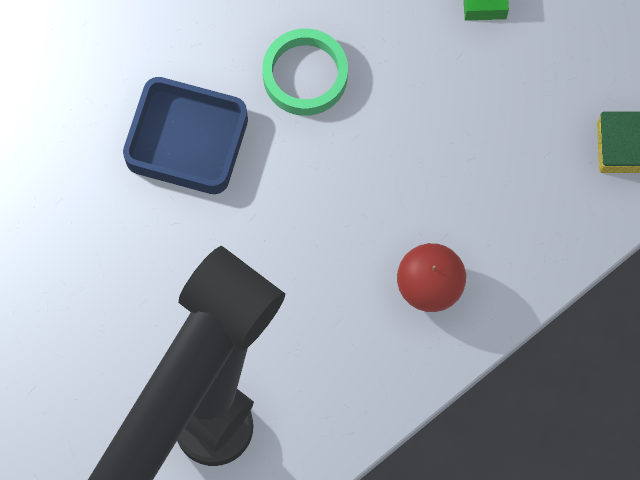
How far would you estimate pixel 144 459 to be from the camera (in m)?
1.549

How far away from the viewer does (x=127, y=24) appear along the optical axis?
6.747 ft

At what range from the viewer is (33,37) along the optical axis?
6.733 ft

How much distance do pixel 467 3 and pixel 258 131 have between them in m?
0.282

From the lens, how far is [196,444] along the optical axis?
1.882m

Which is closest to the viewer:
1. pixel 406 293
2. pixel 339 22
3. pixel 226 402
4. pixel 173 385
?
pixel 173 385

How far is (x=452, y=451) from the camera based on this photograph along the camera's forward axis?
8.268ft

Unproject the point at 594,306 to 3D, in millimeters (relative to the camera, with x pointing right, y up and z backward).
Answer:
(401, -97, -2580)

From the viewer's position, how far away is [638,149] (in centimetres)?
197.8

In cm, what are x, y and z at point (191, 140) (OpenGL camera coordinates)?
(-14.6, 11.3, -201.3)

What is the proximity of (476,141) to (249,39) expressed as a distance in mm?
289

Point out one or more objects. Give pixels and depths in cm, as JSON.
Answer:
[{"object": "tray", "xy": [185, 135], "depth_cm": 201.5}]

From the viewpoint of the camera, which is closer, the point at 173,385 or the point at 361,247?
the point at 173,385

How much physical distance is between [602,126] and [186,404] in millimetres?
672

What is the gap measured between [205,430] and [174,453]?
153 millimetres

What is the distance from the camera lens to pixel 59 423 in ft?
6.313

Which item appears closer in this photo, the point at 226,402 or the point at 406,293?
the point at 226,402

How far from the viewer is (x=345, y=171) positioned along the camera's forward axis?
2.006 meters
